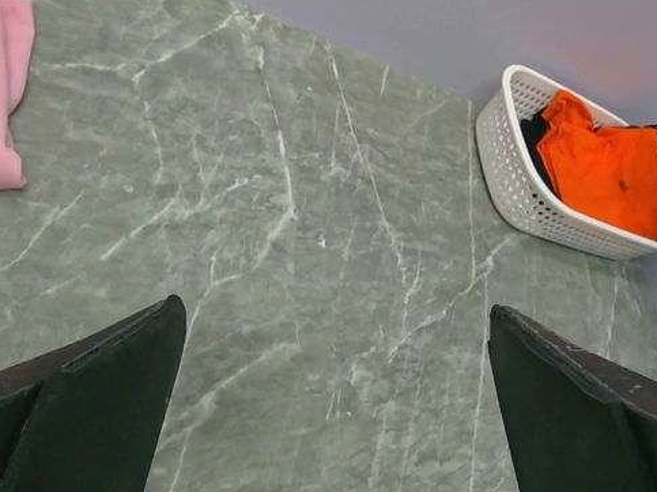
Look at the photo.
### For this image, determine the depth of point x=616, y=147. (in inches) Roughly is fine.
Around 31 inches

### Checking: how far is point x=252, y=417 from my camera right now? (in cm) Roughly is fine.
Around 40 centimeters

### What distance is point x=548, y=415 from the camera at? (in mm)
Around 101 millimeters

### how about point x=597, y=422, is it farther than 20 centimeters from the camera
No

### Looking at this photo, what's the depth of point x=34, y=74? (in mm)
Around 435 millimeters

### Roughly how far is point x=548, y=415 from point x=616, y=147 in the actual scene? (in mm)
Around 827 millimeters

